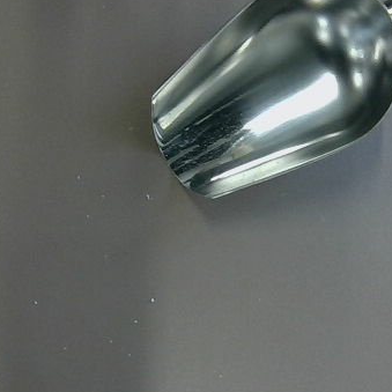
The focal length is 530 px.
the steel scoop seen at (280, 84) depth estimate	30.5 cm.
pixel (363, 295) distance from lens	32.0 cm.
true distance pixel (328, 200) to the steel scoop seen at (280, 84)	7.7 cm.
